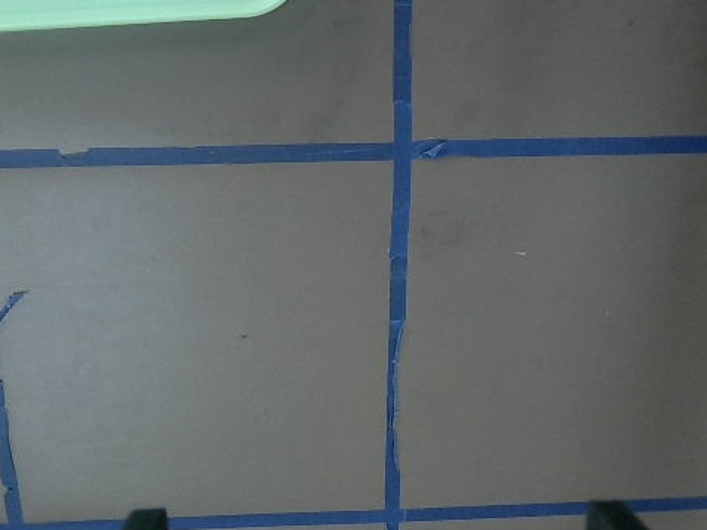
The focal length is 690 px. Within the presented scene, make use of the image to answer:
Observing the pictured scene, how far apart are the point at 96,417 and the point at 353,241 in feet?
0.631

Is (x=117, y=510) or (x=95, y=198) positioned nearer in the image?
(x=95, y=198)

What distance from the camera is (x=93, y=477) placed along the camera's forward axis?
1.398 ft

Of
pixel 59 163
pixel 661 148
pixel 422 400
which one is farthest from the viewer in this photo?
pixel 422 400

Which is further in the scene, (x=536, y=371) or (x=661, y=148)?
(x=536, y=371)

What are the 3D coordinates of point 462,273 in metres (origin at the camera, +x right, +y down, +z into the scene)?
(0.065, 0.005, 0.411)

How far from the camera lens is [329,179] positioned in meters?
0.388

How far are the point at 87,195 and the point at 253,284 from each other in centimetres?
10.5

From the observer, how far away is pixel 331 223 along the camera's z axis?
1.297 feet

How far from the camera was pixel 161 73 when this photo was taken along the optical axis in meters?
0.363

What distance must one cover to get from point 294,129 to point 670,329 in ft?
0.863

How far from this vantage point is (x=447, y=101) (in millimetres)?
382

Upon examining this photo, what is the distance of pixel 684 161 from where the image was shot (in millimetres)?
405

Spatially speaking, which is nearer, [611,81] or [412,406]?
[611,81]

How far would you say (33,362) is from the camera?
15.79 inches

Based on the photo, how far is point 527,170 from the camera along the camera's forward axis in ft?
1.304

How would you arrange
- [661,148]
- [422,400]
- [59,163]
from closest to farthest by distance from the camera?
[59,163] < [661,148] < [422,400]

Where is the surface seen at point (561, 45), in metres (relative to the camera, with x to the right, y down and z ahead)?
(0.113, -0.120, 0.380)

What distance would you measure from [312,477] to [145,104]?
0.252 metres

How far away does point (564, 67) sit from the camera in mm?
383

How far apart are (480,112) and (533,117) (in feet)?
0.100

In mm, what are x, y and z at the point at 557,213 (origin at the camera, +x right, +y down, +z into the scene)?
(119, -30, 407)

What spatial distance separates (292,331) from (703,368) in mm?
262
